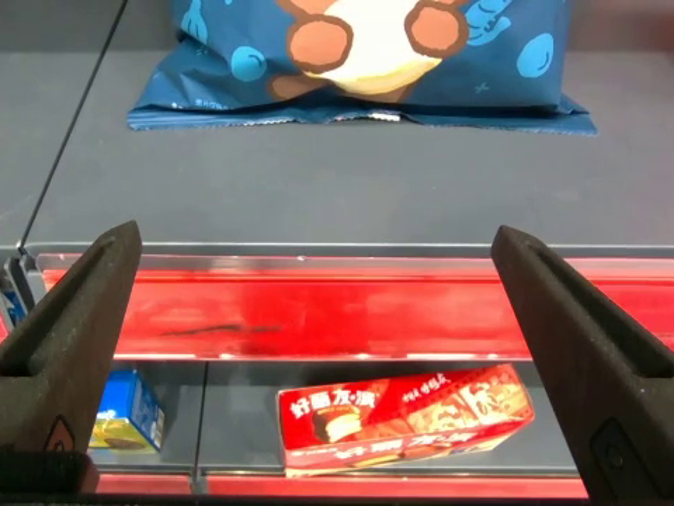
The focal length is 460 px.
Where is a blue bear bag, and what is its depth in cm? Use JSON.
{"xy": [437, 62], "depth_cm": 17.9}
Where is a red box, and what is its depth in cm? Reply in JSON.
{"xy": [365, 423], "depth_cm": 42.9}
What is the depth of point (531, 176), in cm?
19.6
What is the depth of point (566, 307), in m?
0.09
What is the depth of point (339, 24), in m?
0.17
